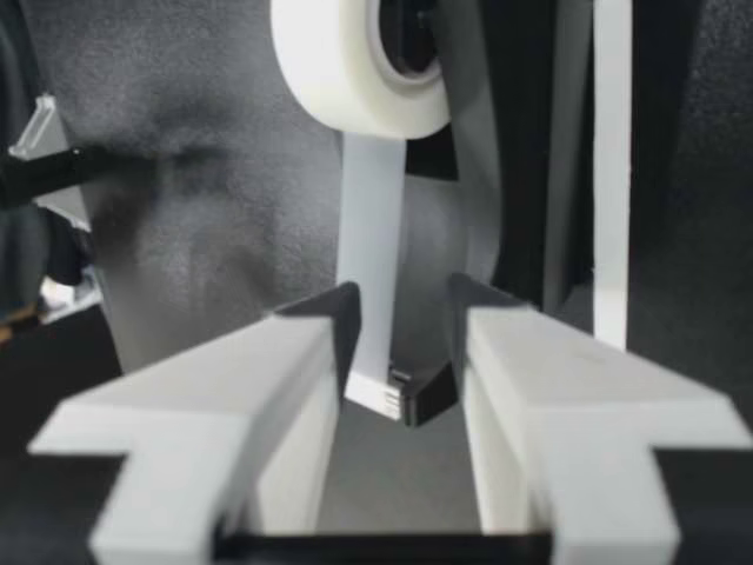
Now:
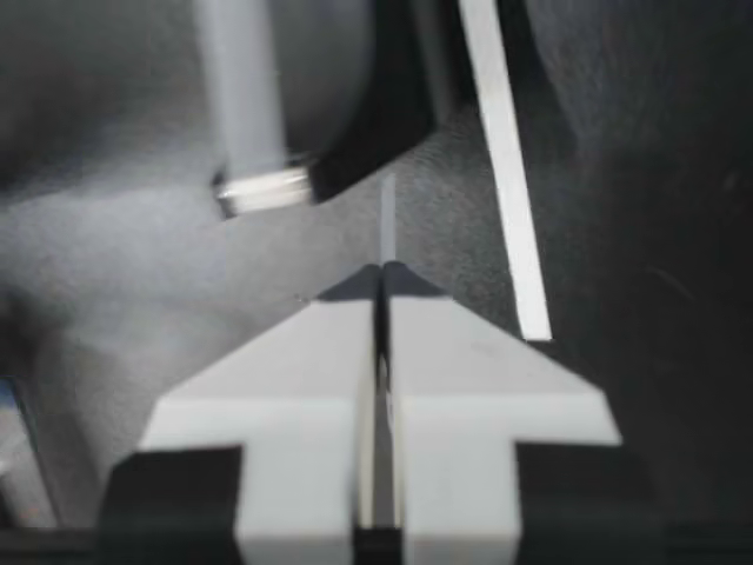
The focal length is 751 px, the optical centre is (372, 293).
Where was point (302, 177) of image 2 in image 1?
[399, 399]
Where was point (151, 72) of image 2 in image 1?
[269, 129]
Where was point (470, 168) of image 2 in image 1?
hidden
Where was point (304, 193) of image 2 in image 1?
[398, 411]
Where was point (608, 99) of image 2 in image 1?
[721, 334]
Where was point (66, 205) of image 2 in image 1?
[176, 211]
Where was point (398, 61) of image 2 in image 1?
[511, 291]
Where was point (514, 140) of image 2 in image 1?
[617, 331]
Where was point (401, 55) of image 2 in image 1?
[515, 285]
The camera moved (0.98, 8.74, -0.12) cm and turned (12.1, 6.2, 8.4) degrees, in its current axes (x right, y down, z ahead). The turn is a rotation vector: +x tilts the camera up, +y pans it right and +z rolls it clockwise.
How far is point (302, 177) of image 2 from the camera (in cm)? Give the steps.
In image 1: (399, 399)
Lens distortion: small
Corrected for the turn = (399, 399) rotated by (-12.1, -6.2, -8.4) degrees = (345, 569)
Parallax in y = 569 - 177 = 392 px
Pixels from centre = 569 - 293 = 276 px
Depth = (focal length × move down - pixels from centre × move ahead) / parallax = (751 × 8.74 - 276 × (-0.12)) / 392 = (6563.74 - (-33.12)) / 392 = 6596.86 / 392 = 16.8 cm
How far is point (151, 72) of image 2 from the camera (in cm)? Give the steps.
In image 1: (269, 129)
Lens distortion: small
Corrected for the turn = (269, 129) rotated by (-12.1, -6.2, -8.4) degrees = (176, 311)
Parallax in y = 311 - 72 = 239 px
Pixels from centre = 311 - 293 = 18 px
Depth = (focal length × move down - pixels from centre × move ahead) / parallax = (751 × 8.74 - 18 × (-0.12)) / 239 = (6563.74 - (-2.16)) / 239 = 6565.9 / 239 = 27.5 cm
